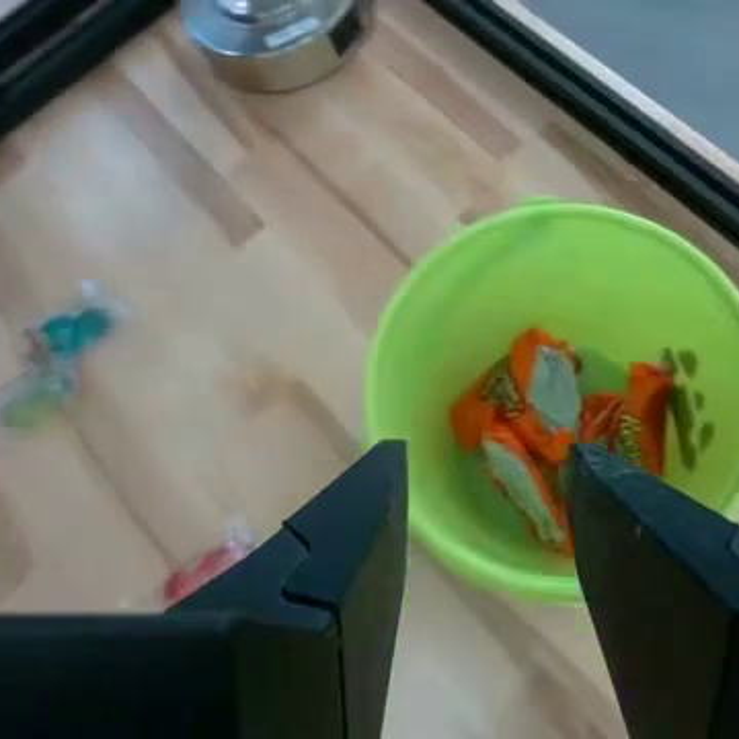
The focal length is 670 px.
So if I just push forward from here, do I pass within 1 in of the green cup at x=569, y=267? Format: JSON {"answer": false}
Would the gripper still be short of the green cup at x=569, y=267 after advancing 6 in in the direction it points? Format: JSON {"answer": true}
